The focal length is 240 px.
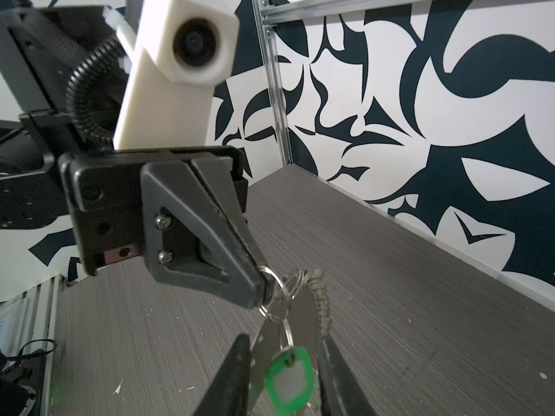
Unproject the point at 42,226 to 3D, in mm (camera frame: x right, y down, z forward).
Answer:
(-184, 13, 198)

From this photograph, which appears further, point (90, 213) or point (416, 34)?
point (416, 34)

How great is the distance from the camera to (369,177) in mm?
621

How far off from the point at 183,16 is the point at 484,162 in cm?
48.6

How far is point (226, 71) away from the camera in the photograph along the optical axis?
0.120m

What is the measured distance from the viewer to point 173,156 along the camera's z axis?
0.454ft

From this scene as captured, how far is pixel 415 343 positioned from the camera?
1.208ft

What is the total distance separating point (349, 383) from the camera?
0.065 m

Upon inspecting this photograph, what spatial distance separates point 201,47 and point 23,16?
0.113 metres

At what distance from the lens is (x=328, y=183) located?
2.520 feet

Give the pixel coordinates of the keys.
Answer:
(287, 380)

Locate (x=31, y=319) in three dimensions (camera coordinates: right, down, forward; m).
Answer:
(-0.541, 0.231, 0.555)

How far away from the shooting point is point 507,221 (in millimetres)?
399

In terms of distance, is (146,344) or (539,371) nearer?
(539,371)

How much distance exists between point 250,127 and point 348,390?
79.1 centimetres

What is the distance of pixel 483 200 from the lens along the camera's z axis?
0.418m

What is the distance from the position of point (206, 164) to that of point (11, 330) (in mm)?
723

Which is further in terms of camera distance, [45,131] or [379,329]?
[379,329]
